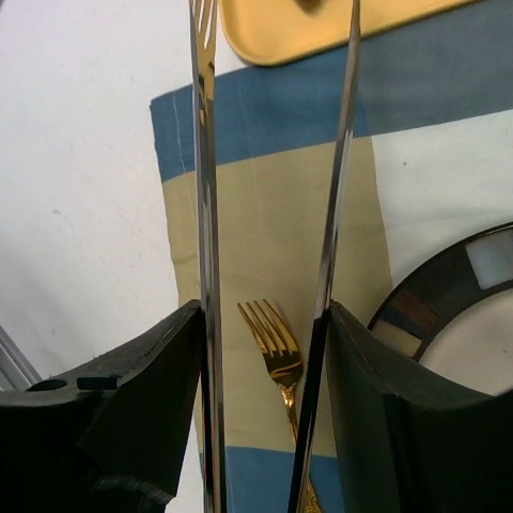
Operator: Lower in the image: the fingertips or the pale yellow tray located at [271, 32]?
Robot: The fingertips
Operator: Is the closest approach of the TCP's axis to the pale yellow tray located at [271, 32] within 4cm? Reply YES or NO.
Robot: YES
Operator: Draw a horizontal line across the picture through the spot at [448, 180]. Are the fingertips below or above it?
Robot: Below
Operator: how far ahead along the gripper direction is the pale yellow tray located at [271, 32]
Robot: Around 19.3cm
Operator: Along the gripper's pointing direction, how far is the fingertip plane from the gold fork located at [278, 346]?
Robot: Around 4.9cm
